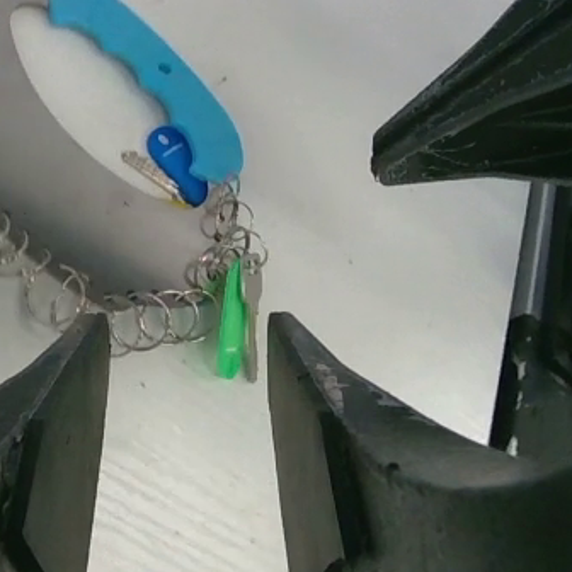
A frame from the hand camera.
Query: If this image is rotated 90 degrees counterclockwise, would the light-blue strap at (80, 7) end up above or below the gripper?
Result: below
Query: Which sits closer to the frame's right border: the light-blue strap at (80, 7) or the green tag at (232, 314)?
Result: the green tag
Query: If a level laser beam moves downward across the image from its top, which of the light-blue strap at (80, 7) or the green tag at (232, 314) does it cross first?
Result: the light-blue strap
